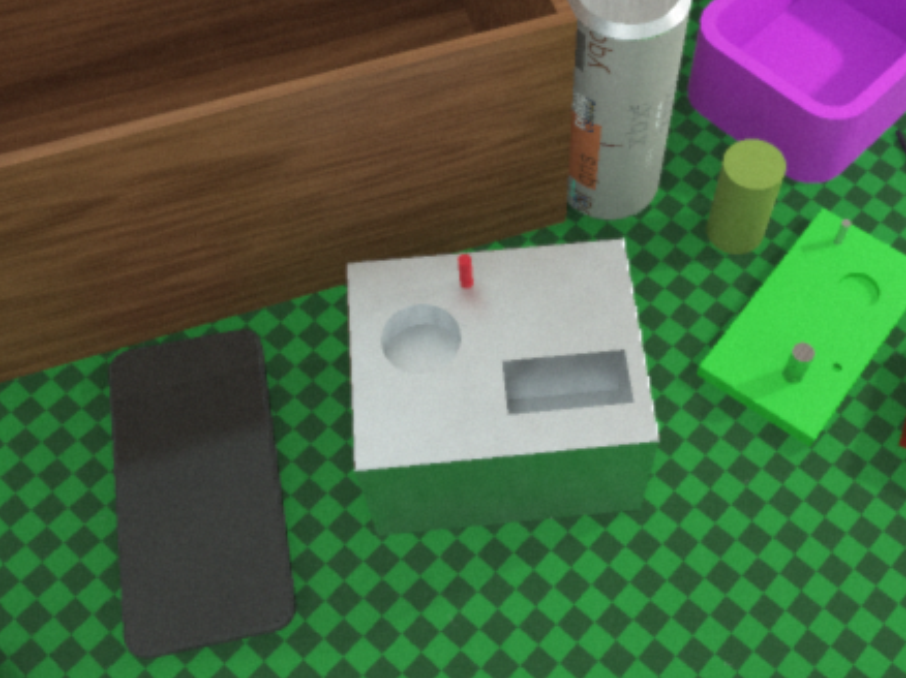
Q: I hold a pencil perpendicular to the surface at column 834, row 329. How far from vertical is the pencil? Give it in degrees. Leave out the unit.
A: 0
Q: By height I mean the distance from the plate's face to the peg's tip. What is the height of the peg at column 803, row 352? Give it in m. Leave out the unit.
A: 0.02
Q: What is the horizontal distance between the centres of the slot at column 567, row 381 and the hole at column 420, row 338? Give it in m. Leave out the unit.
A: 0.06
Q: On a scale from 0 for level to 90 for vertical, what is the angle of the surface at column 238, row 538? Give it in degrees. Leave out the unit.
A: 0
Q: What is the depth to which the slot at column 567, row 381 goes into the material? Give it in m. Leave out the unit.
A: 0.04
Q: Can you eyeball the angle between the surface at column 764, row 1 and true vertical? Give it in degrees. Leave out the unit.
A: 0
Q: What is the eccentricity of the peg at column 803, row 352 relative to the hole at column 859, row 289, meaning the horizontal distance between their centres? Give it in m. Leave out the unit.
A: 0.06
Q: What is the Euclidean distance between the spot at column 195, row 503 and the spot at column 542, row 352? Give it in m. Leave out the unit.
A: 0.17
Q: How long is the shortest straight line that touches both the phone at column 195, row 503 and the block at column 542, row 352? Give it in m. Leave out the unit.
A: 0.04
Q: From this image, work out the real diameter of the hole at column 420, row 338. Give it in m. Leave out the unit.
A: 0.03
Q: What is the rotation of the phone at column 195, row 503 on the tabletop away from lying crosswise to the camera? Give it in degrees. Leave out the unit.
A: 79
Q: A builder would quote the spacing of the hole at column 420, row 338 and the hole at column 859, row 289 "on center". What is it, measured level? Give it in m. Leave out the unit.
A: 0.22
